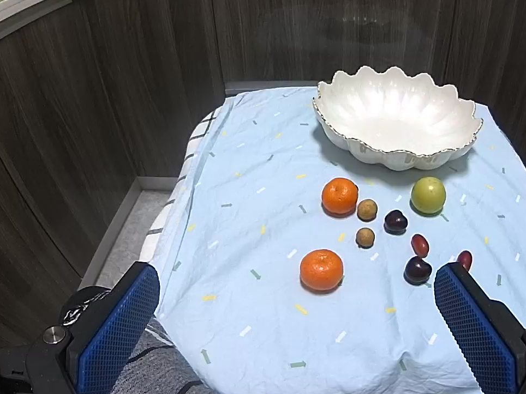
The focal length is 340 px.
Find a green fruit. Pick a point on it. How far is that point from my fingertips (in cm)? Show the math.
Where the fingertips would meet: at (295, 257), depth ≈ 13.1 cm
Green fruit: at (428, 195), depth ≈ 40.9 cm
Ahead = object depth - fingertip depth = 40.9 - 13.1 = 27.8 cm
Right of the fingertips ≈ 17.0 cm
Down from the fingertips ≈ -0.1 cm
Distance = √(ahead² + right² + down²) = √(27.8² + 17.0² + (-0.1)²) = 32.6 cm
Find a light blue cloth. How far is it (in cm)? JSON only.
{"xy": [257, 322], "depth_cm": 31.6}
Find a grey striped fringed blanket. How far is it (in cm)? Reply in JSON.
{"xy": [170, 393], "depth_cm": 20.5}
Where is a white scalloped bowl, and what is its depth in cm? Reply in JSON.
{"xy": [398, 121], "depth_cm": 59.9}
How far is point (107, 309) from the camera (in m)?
0.076
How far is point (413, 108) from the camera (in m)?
0.611
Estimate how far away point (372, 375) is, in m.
0.266
